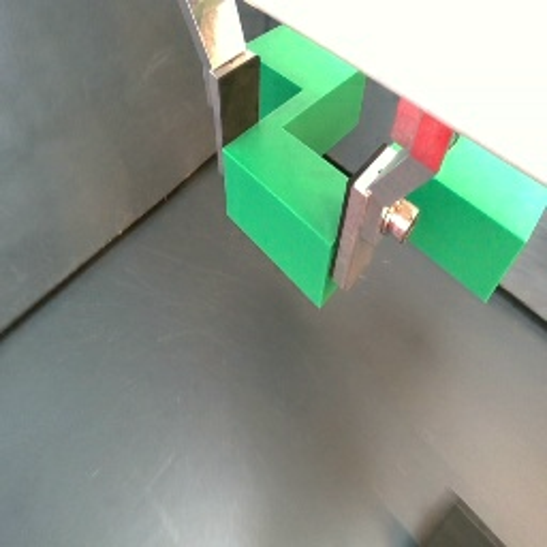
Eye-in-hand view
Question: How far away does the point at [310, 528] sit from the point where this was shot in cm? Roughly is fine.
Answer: About 20 centimeters.

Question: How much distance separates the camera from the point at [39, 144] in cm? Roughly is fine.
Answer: About 25 centimeters.

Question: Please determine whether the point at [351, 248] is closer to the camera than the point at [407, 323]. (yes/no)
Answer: Yes.

